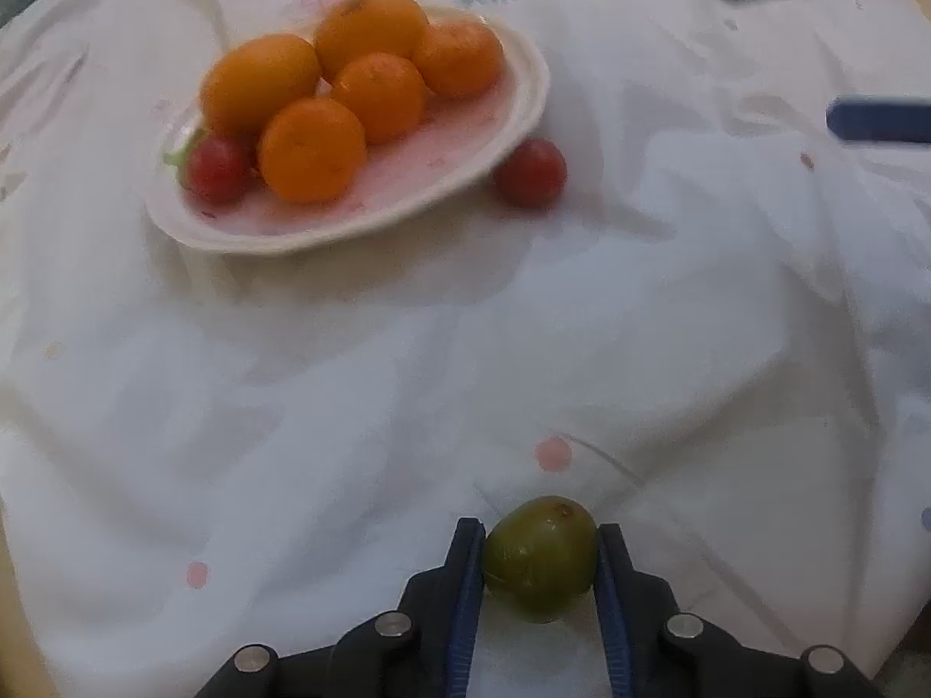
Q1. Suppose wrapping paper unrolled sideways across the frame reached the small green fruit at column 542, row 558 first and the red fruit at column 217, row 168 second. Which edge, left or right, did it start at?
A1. right

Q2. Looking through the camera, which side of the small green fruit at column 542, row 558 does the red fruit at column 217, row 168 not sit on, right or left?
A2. right

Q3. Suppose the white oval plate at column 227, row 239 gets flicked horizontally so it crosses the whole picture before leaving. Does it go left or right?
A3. right

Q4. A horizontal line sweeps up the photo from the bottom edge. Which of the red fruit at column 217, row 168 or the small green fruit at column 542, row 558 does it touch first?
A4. the small green fruit

